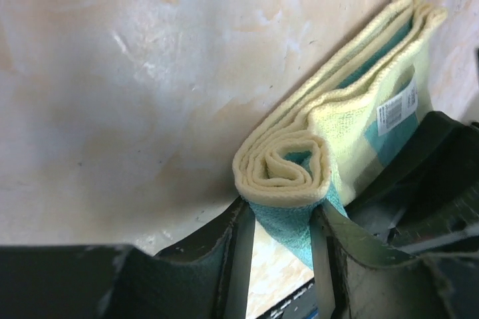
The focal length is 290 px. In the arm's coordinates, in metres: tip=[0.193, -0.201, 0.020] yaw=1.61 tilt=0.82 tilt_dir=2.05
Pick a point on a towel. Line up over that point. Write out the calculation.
Towel: at (324, 143)
Going straight down, the gripper lands at: (263, 185)
Offset right in the image ≈ 0.011 m
Offset up in the image ≈ 0.034 m
Image right, in the arm's axes = (cos(yaw), sin(yaw)) = (cos(1.61), sin(1.61)) = (-0.039, 0.999)
Image up, in the arm's axes = (-sin(yaw), cos(yaw)) = (-0.999, -0.039)
Move = offset right · image right + offset up · image up = 0.011 · (-0.039, 0.999) + 0.034 · (-0.999, -0.039) = (-0.034, 0.010) m
Goal = tip + move = (0.193, -0.201) + (-0.034, 0.010) = (0.159, -0.191) m
Length of the move = √((-0.034)² + 0.010²) = 0.035 m
Lined up to begin with (within 0.02 m)? 0.035 ≥ 0.02, so no
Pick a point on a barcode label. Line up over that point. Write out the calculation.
Barcode label: at (399, 107)
Going straight down, the gripper lands at: (263, 185)
Offset right in the image ≈ 0.096 m
Offset up in the image ≈ 0.026 m
Image right, in the arm's axes = (cos(yaw), sin(yaw)) = (cos(1.61), sin(1.61)) = (-0.039, 0.999)
Image up, in the arm's axes = (-sin(yaw), cos(yaw)) = (-0.999, -0.039)
Move = offset right · image right + offset up · image up = 0.096 · (-0.039, 0.999) + 0.026 · (-0.999, -0.039) = (-0.030, 0.095) m
Goal = tip + move = (0.193, -0.201) + (-0.030, 0.095) = (0.163, -0.106) m
Length of the move = √((-0.030)² + 0.095²) = 0.100 m
Lined up to begin with (within 0.02 m)? 0.100 ≥ 0.02, so no
